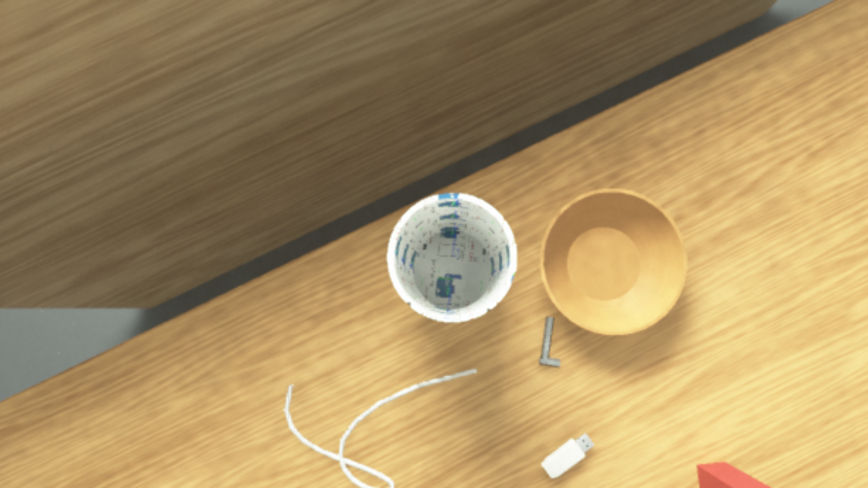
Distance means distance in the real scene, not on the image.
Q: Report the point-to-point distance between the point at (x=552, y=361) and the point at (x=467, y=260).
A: 117 mm
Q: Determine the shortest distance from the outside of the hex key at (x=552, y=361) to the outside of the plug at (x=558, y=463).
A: 61 mm
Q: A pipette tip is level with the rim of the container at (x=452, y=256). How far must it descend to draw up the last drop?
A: 138 mm
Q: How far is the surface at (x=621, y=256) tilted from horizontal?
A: 0°
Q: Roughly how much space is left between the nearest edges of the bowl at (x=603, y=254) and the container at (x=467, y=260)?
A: 33 mm
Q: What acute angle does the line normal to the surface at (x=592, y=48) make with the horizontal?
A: 0°
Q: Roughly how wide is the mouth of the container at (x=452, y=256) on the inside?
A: 80 mm
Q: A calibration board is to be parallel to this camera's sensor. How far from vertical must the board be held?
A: 84°
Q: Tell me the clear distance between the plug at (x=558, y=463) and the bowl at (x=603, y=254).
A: 94 mm
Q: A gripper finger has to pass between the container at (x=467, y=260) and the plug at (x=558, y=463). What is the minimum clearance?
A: 144 mm
